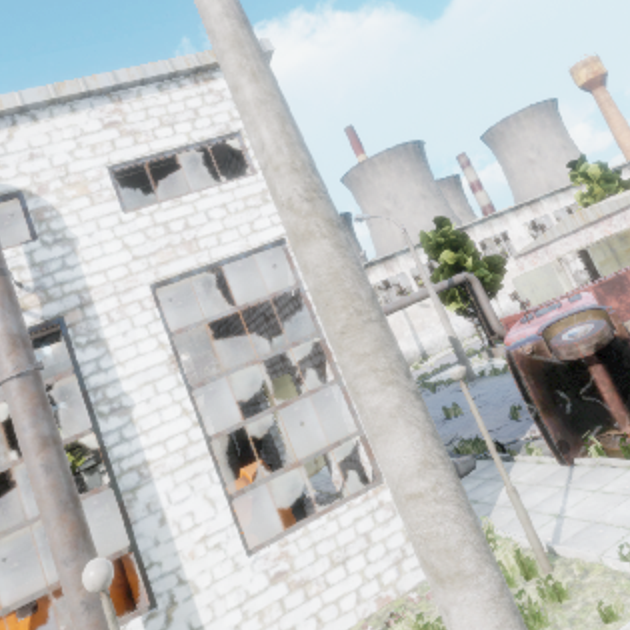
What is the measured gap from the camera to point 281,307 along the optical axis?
1800 centimetres

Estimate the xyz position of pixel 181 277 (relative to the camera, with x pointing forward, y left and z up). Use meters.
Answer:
(12.60, 2.64, 0.83)

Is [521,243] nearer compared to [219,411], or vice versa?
[219,411]

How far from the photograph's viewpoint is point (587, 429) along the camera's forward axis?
590 inches

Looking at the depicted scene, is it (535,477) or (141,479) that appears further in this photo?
(535,477)

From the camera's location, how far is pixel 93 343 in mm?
11811

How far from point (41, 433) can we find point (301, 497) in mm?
7323

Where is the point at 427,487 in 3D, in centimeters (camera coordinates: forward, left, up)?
(382, -62, -92)

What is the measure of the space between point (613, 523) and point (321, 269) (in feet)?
32.4

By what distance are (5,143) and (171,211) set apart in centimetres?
339

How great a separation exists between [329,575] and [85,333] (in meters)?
6.12

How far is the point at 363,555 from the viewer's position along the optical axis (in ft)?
41.4

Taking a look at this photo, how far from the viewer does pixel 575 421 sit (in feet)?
49.2

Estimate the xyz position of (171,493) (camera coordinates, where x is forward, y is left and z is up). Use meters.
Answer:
(11.82, 2.51, -2.94)

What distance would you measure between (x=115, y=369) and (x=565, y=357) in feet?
30.2

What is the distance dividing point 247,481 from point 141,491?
13.5 ft

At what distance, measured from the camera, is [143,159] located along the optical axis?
12.7 m

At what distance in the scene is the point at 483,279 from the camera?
40974mm

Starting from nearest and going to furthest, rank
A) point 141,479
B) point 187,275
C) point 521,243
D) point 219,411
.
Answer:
point 141,479
point 187,275
point 219,411
point 521,243

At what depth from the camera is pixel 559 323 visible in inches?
603

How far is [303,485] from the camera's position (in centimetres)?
2622

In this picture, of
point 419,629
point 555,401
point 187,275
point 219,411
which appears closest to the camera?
point 419,629

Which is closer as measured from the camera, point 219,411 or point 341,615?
point 341,615
